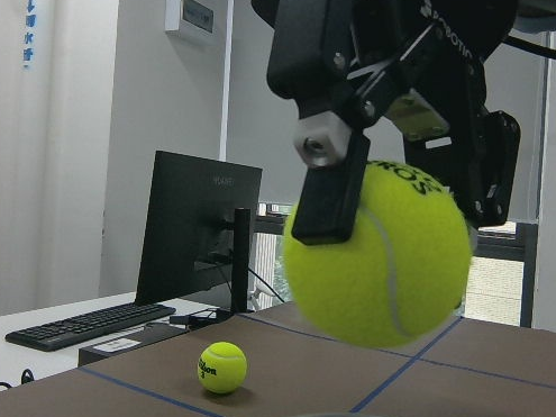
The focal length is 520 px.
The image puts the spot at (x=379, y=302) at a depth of 0.168 m.
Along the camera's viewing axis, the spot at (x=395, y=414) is 0.696 m out.
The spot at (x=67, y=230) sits 2.523 m from the camera.
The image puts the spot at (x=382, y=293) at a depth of 0.166 m.
